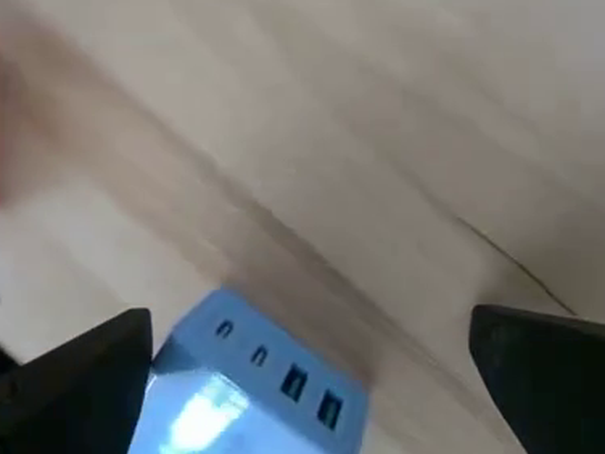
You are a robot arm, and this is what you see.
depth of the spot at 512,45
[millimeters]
approx. 97 mm
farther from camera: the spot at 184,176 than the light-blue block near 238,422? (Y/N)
Y
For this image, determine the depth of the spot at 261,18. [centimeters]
approx. 10.7 cm
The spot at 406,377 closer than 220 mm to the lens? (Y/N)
Y
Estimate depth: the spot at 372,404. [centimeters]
approx. 12.4 cm
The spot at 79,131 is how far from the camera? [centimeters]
approx. 12.6 cm
